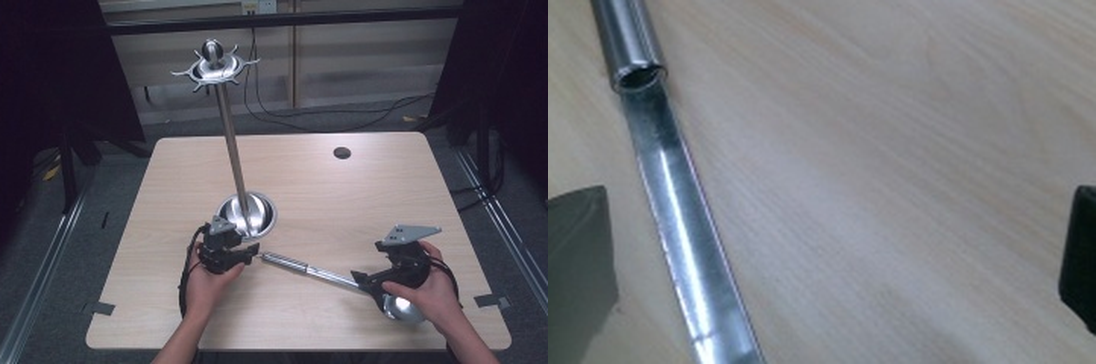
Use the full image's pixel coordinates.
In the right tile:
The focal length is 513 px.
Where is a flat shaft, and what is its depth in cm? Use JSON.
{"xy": [683, 236], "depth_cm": 16.5}
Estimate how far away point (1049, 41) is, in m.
0.196
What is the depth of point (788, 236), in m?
0.164
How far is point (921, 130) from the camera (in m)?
0.181
